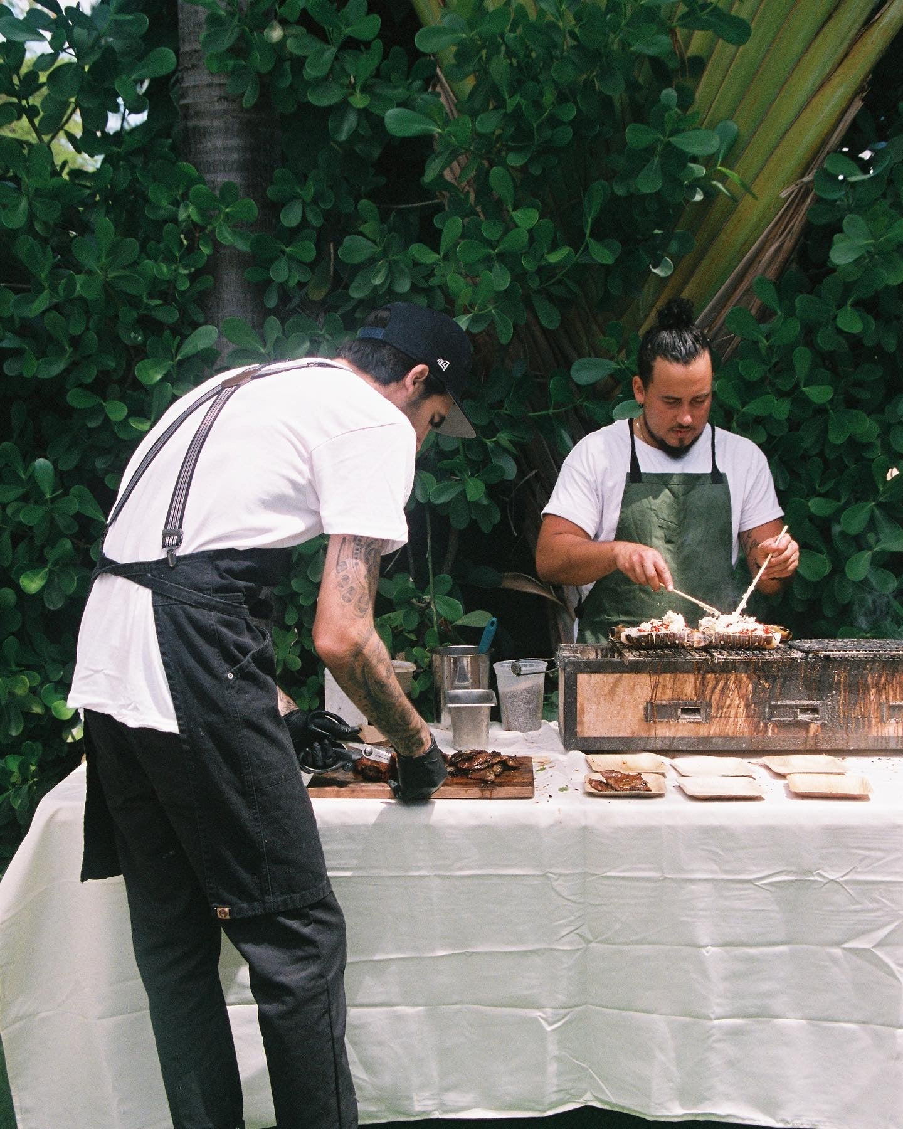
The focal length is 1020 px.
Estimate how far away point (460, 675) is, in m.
2.43
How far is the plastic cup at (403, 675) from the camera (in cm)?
248.8
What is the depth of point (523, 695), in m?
2.45
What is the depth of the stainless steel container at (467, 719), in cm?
228.1
